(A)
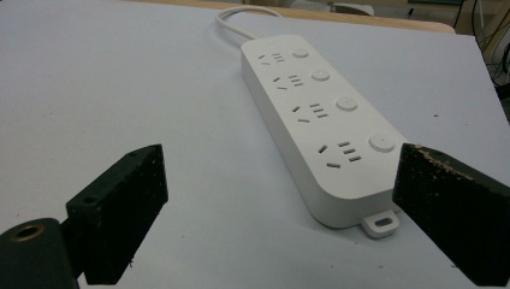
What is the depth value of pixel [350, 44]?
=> 32 cm.
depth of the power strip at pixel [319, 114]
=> 18 cm.
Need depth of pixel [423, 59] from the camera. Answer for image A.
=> 29 cm.
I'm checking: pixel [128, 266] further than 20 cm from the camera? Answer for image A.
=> No.
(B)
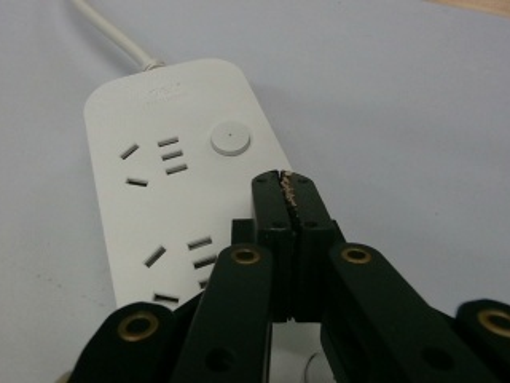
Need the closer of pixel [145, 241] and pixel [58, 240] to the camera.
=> Pixel [145, 241].
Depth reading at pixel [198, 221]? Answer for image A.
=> 16 cm.
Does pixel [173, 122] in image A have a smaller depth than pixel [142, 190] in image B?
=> No.
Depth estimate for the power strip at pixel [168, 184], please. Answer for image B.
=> 12 cm.
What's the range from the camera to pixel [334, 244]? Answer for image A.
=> 15 cm.
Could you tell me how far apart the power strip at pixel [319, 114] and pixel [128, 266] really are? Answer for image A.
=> 15 cm.
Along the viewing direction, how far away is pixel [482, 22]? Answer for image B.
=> 22 cm.
